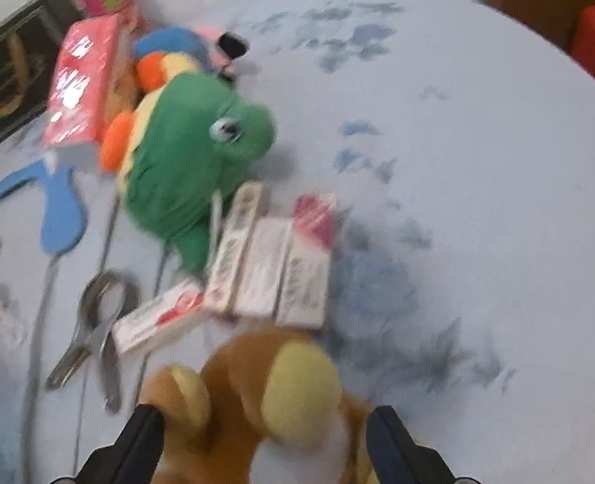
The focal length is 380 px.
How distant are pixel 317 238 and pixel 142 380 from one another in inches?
6.23

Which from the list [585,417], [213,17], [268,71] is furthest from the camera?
[213,17]

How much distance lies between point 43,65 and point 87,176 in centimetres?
27.7

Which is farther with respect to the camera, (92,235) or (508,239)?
(92,235)

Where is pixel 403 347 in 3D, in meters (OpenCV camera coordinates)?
(0.066, 0.063, 0.221)

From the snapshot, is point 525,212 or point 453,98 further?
point 453,98

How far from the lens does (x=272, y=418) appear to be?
112 mm

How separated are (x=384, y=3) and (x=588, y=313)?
0.469 metres

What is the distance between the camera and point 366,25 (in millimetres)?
430

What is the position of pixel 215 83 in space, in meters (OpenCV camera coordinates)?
(-0.052, -0.108, 0.238)

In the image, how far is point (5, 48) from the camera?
39.9 centimetres

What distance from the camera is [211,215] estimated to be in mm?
257

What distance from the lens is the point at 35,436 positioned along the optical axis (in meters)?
0.230

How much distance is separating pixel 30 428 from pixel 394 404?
29.1 centimetres

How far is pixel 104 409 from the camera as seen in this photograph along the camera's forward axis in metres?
0.234

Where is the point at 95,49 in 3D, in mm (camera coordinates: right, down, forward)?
(-147, -155, 238)

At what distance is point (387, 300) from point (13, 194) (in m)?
0.483

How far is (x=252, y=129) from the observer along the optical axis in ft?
0.692

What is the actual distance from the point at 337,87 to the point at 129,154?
8.75 inches

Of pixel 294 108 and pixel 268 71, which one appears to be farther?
pixel 268 71

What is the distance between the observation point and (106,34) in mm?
241

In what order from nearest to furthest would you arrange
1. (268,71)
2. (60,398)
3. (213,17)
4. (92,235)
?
(60,398) → (92,235) → (268,71) → (213,17)

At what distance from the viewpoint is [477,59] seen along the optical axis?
361 mm
